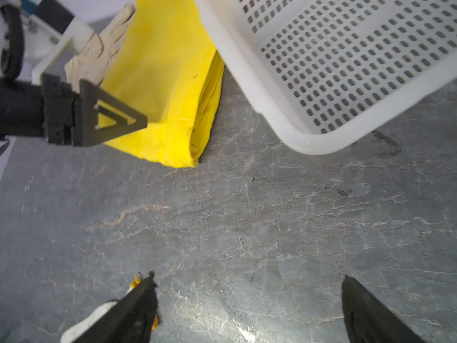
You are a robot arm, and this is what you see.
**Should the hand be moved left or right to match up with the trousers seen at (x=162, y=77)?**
left

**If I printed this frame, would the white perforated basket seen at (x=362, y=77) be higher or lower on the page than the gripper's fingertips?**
higher

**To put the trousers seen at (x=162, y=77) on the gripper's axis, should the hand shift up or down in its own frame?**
up

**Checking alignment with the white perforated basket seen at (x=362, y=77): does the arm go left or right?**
right

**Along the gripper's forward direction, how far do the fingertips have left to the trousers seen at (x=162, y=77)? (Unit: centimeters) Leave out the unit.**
28.0

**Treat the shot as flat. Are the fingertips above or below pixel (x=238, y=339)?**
above

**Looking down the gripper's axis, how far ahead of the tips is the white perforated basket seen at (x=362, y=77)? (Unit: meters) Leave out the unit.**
0.208

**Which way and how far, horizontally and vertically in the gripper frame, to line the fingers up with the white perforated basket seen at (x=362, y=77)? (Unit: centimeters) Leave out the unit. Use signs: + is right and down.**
[14.0, -7.9]

